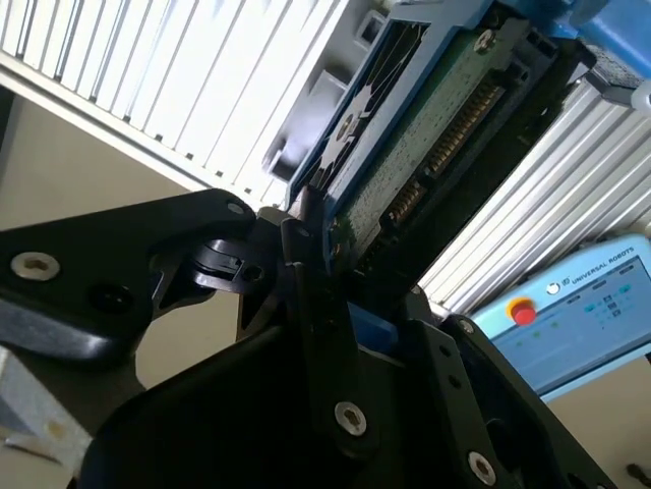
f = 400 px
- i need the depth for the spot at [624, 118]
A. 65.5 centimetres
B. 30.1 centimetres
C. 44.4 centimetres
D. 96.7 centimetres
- C. 44.4 centimetres
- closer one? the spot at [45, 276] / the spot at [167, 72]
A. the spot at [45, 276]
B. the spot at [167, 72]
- A. the spot at [45, 276]
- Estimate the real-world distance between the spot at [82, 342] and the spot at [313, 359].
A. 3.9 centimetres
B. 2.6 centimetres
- A. 3.9 centimetres
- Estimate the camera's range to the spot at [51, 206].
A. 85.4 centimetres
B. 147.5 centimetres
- B. 147.5 centimetres
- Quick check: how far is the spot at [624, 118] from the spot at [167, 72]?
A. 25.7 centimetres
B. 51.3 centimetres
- B. 51.3 centimetres
